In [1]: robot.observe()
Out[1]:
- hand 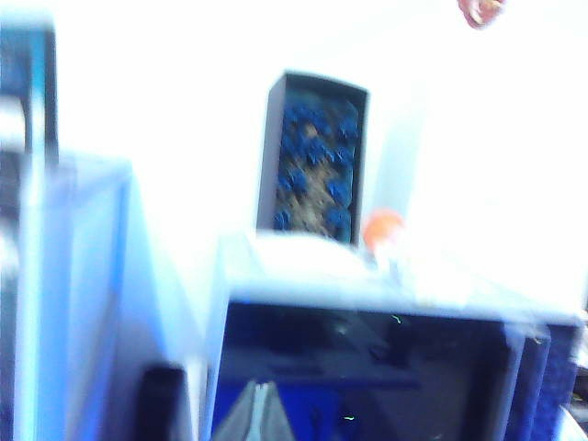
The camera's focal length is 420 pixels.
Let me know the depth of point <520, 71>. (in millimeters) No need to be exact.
981 millimetres
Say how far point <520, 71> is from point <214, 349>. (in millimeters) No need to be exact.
942 millimetres
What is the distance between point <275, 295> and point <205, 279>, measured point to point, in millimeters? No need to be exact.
603 millimetres
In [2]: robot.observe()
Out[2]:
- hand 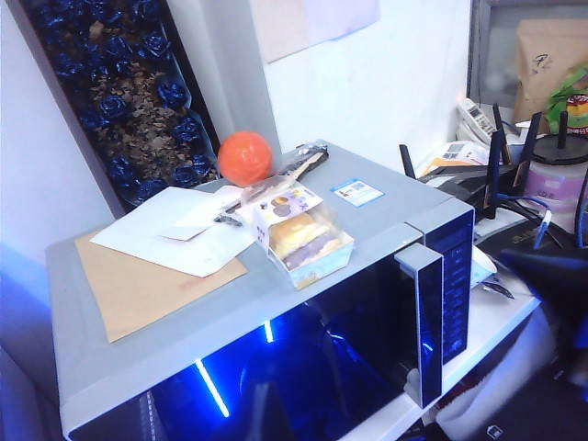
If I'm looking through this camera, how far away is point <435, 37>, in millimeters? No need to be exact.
983 millimetres
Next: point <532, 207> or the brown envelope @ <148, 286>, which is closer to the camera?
the brown envelope @ <148, 286>
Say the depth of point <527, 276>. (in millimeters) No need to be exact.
359 millimetres
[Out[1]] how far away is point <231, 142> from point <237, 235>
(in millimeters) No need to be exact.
382 millimetres
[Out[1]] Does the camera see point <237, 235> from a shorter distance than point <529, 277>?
yep
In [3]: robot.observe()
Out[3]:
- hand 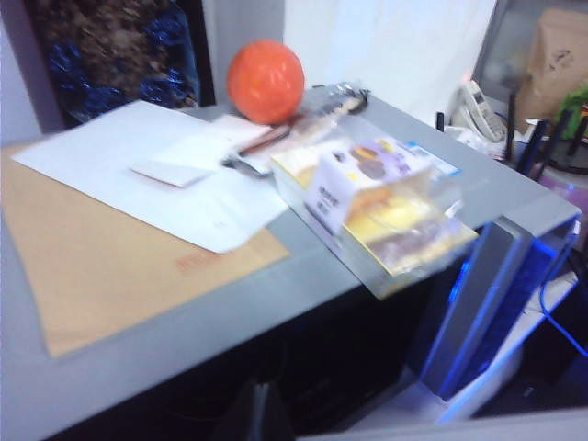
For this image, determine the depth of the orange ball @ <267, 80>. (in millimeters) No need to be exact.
386 millimetres
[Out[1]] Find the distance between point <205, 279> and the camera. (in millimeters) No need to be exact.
998 millimetres
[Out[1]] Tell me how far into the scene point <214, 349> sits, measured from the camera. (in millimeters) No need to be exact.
453 millimetres
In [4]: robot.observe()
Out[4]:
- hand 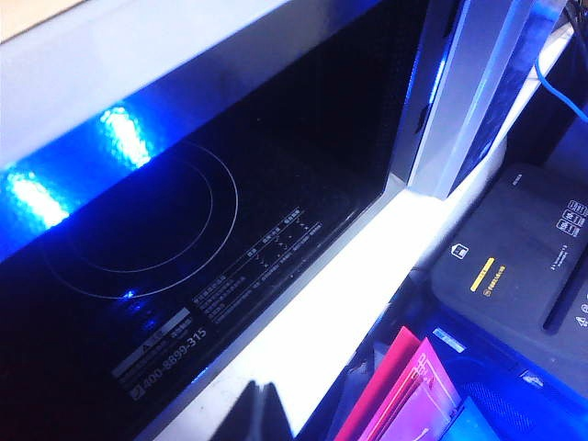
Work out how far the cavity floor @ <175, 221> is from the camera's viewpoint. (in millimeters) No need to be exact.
354 millimetres
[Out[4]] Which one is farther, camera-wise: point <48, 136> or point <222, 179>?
point <222, 179>
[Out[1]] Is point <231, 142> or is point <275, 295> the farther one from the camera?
point <231, 142>
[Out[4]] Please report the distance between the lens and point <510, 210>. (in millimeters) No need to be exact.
699 millimetres
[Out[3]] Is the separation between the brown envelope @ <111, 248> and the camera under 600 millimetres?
yep
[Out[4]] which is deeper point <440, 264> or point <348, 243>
point <440, 264>
